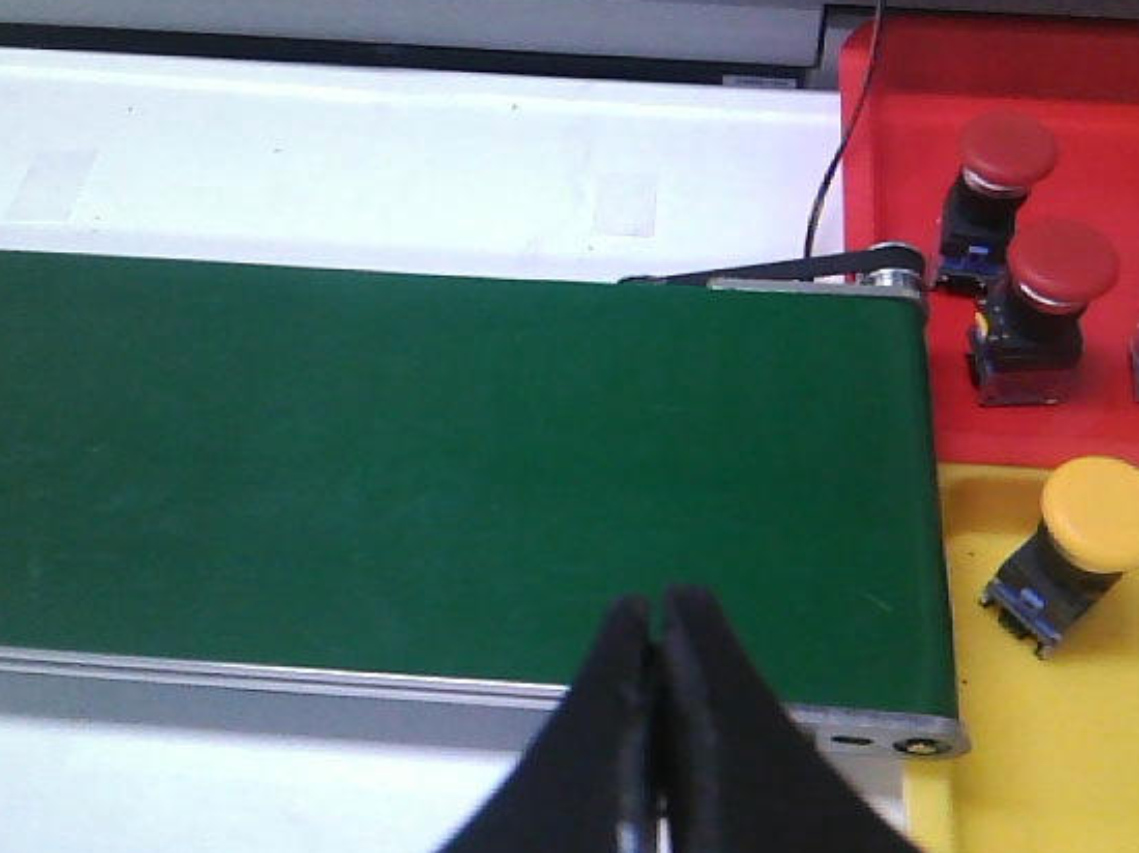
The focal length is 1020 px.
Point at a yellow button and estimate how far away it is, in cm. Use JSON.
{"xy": [1104, 512], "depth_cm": 30.7}
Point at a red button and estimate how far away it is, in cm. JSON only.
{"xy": [1009, 148], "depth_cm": 39.4}
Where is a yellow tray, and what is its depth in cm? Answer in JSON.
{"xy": [1086, 806], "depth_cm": 33.3}
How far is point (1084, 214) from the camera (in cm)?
47.5
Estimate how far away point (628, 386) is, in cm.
34.5
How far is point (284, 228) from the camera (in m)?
0.48
